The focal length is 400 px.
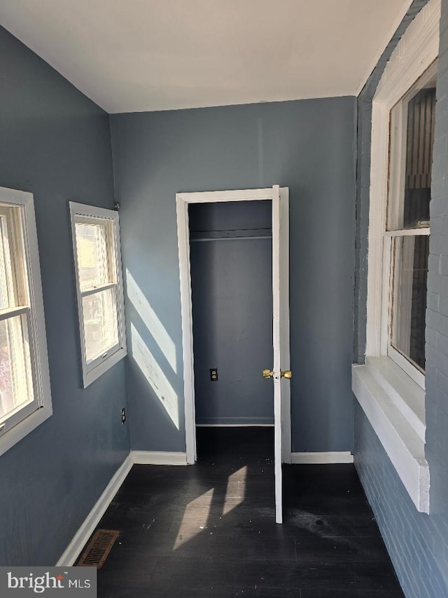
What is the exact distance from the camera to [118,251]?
10.1ft

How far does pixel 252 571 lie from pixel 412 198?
2225 millimetres

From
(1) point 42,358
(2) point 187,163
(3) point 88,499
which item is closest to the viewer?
(1) point 42,358

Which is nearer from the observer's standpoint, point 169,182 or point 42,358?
point 42,358

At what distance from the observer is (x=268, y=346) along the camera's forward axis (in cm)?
376

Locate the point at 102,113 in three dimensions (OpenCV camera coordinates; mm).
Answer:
(-876, -1338, 2885)

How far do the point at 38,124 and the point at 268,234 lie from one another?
6.83 feet

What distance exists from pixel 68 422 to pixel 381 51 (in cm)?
268

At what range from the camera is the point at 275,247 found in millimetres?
2434

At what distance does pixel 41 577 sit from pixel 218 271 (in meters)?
2.52

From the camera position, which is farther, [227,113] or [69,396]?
[227,113]

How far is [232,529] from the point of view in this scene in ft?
8.14

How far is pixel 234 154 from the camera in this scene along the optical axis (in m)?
2.94

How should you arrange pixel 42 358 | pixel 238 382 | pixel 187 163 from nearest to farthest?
pixel 42 358, pixel 187 163, pixel 238 382

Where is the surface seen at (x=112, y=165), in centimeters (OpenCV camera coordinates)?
(-85, -102, 304)

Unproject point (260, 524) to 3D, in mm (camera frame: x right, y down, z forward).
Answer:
(232, 1419, 2525)

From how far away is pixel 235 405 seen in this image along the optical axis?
12.6 feet

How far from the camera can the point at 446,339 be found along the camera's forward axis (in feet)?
4.72

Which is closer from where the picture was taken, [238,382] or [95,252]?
[95,252]

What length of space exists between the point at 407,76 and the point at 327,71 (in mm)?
511

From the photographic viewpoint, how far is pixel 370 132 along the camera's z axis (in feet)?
8.65

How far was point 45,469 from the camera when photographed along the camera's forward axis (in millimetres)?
2027

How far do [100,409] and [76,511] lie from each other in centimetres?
62
